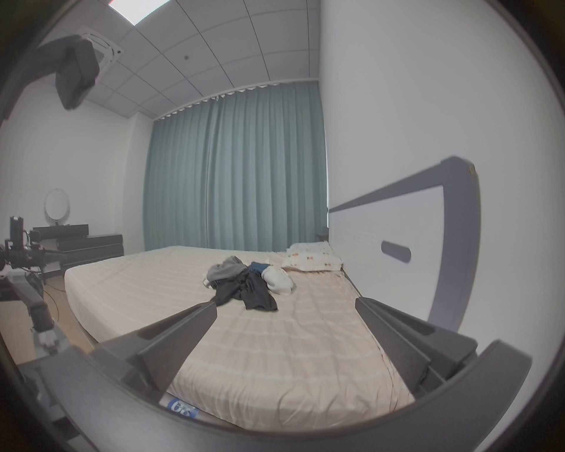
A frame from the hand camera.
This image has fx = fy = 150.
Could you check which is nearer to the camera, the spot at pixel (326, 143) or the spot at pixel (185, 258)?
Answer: The spot at pixel (185, 258).
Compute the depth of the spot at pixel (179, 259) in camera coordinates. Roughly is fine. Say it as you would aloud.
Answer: One hundred twenty-three centimetres.
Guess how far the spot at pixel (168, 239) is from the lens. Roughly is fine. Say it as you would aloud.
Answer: Two hundred twenty-nine centimetres.
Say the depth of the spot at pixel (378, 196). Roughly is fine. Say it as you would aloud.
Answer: Forty-seven centimetres.
